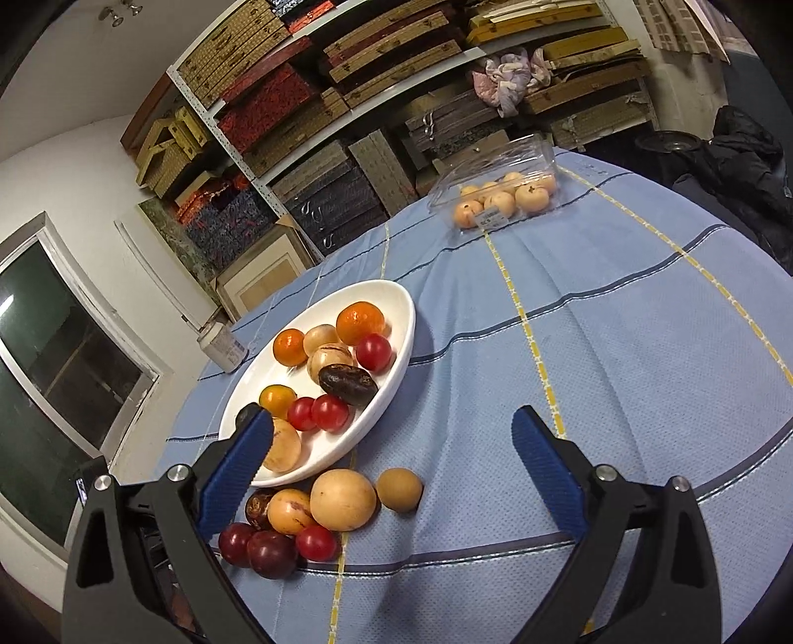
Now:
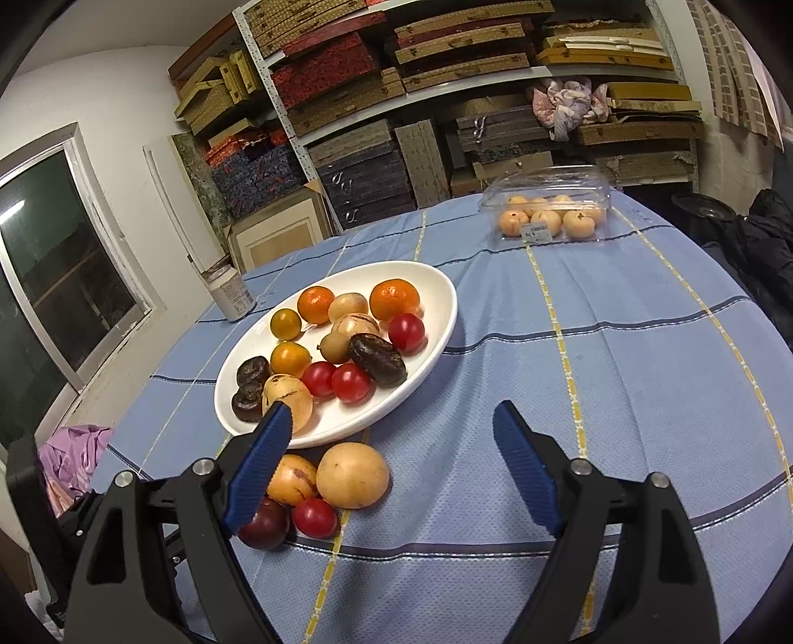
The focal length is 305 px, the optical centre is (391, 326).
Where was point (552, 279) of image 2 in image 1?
[513, 262]
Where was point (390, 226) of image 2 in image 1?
[357, 246]
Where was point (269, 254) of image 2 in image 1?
[258, 297]
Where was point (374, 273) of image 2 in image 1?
[338, 301]
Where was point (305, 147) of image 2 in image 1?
[268, 186]
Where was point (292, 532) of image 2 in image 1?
[301, 559]
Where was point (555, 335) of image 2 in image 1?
[521, 320]
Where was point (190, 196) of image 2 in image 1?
[170, 259]
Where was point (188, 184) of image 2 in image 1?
[165, 247]
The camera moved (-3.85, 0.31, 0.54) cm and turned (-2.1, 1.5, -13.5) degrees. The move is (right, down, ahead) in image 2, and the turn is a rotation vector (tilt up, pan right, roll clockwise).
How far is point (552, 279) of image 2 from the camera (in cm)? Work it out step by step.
Same point in image 1: (513, 262)
Lens distortion: too large to triangulate
Depth ≈ 28.0 cm
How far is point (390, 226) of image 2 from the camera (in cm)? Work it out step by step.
Same point in image 1: (357, 246)
Lens distortion: small
Corrected for the turn = (357, 246) rotated by (2.1, -1.5, 13.5) degrees = (370, 227)
Parallax in x = 370 − 390 = -20 px
Pixels from centre = 370 − 391 = -21 px
Depth = (focal length × move right − pixels from centre × move ahead) ÷ parallax = (305 × (-3.85) − (-21) × 0.54) ÷ (-20) = (-1174.25 − (-11.34)) ÷ (-20) = -1162.91 ÷ (-20) = 58.1 cm
